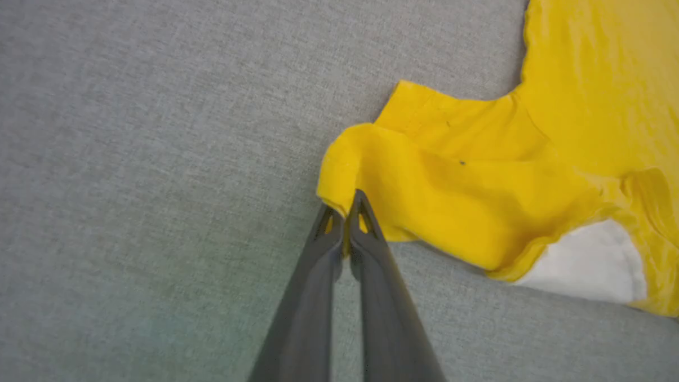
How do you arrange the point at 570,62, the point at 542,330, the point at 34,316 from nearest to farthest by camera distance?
1. the point at 34,316
2. the point at 542,330
3. the point at 570,62

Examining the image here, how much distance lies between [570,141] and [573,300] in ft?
0.287

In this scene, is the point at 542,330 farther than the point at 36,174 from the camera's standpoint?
Yes

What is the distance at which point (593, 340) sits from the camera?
0.138 metres

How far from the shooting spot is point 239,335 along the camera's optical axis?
103 mm

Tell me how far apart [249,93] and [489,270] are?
5.26 inches

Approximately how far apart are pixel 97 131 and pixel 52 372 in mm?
85

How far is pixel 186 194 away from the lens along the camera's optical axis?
0.102 metres

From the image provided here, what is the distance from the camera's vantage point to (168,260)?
0.324ft

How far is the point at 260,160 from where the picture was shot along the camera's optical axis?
0.109 meters

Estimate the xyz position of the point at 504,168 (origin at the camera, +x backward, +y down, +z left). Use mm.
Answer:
(-134, -11, -80)

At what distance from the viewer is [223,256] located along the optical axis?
0.103 meters

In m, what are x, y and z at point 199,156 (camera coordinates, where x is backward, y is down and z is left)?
(-0.104, -0.013, 0.054)

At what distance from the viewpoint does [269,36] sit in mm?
118

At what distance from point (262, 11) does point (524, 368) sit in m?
0.204

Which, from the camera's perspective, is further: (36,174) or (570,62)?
(570,62)

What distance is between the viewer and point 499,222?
0.433 feet

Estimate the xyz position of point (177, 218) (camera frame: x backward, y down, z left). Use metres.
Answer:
(-0.101, 0.010, 0.060)

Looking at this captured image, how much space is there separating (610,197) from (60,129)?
0.260 meters

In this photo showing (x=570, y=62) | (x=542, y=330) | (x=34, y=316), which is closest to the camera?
(x=34, y=316)

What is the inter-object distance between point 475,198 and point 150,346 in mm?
145

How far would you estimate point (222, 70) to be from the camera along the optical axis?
0.111m

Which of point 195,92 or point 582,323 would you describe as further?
point 582,323
